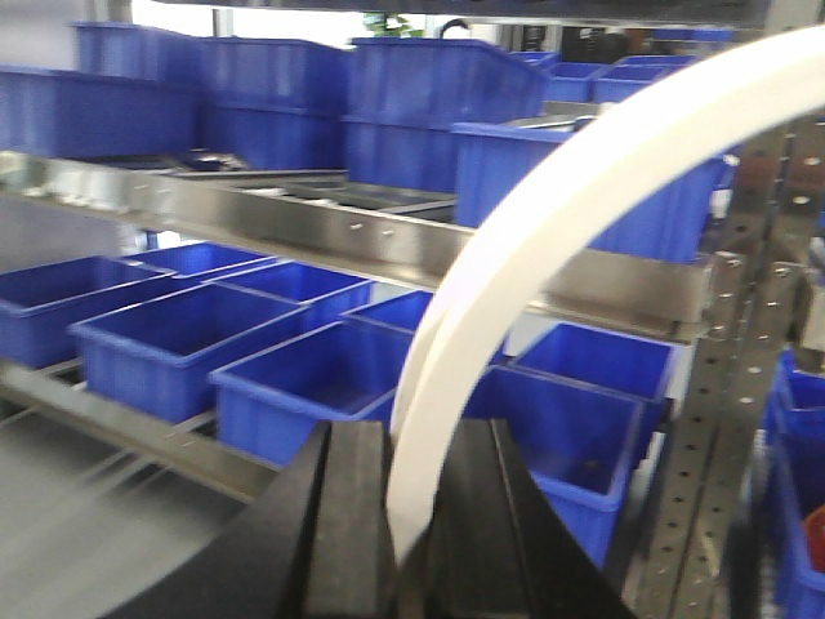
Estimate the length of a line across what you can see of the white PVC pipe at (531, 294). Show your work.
True span ≈ 7.0 cm
Edge pixels: (394, 443), (770, 37)
Apparent span = sqrt((770 - 394)^2 + (443 - 37)^2) = 553 px
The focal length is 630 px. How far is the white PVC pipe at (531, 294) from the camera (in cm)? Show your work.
Depth = focal length * true span / apparent span = 630 * 7.0 / 553 = 8.0 cm
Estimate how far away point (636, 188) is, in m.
0.076
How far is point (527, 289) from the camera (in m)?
0.080
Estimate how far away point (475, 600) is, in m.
0.069
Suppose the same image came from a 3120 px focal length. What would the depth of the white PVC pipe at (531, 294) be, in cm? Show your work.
Depth = focal length * true span / apparent span = 3120 * 7.0 / 553 = 39.5 cm
